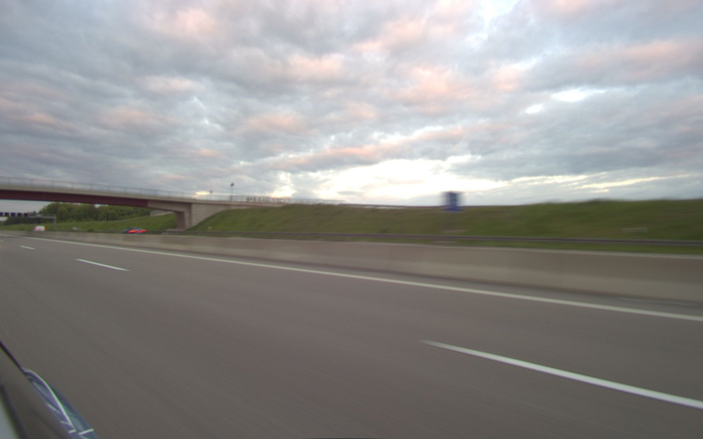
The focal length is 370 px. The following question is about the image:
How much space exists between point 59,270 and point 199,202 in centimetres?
6184

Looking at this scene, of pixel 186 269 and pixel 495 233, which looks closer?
pixel 186 269

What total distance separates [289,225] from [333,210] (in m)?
6.81

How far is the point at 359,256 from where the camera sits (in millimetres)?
11778

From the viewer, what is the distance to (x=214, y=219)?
6951cm

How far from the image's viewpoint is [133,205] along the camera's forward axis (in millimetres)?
63847

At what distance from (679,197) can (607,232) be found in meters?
6.08

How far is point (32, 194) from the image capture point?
53.5 meters

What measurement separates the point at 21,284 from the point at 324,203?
51.5 m

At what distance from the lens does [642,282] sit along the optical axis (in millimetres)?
7010

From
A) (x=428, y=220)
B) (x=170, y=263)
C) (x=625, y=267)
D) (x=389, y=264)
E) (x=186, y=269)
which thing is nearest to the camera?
(x=625, y=267)

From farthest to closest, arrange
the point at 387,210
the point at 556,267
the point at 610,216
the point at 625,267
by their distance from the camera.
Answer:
1. the point at 387,210
2. the point at 610,216
3. the point at 556,267
4. the point at 625,267

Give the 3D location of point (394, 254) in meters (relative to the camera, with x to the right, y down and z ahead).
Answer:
(1.44, 1.06, 10.90)

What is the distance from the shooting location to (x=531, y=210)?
104 ft

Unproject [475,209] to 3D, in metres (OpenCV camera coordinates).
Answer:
(12.59, -0.87, 35.62)

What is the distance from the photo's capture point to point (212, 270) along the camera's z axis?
12.0 m

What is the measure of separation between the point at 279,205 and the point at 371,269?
171 feet

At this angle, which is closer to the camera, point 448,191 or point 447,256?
point 447,256

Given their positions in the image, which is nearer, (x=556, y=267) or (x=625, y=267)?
(x=625, y=267)

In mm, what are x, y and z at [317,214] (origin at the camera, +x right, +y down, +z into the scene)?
(-4029, -536, 50926)

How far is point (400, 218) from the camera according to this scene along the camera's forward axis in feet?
131

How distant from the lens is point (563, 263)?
7914 mm

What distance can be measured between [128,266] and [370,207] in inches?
1673
